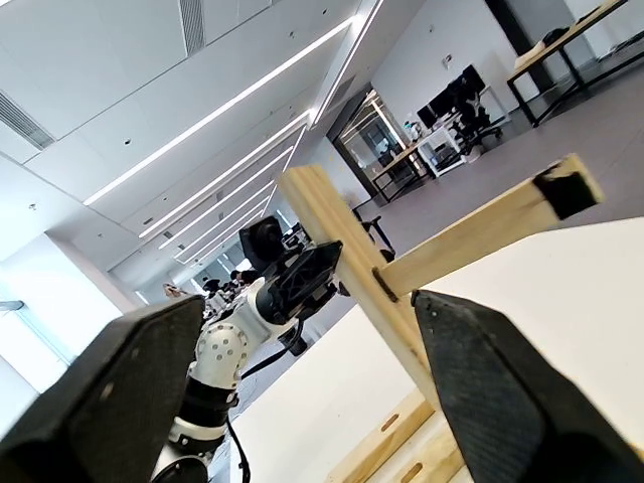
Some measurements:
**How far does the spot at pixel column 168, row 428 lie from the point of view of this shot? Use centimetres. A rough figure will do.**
around 8 cm

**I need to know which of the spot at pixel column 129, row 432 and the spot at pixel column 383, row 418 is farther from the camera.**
the spot at pixel column 383, row 418

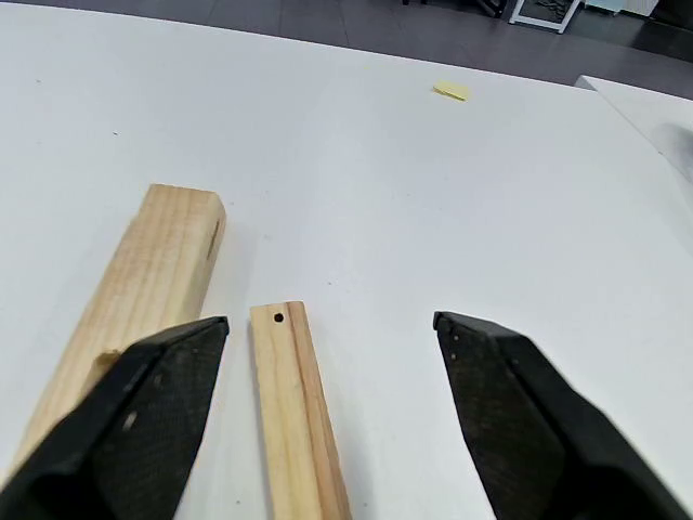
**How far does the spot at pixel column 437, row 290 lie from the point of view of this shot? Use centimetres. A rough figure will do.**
around 19 cm

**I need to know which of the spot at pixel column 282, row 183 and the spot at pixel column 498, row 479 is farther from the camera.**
the spot at pixel column 282, row 183

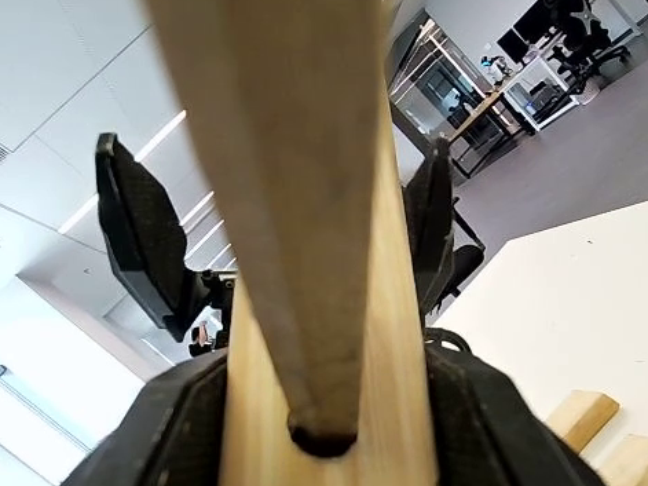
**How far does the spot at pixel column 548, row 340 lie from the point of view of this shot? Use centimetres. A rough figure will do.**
around 49 cm

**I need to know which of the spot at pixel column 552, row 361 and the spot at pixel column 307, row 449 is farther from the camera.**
the spot at pixel column 552, row 361

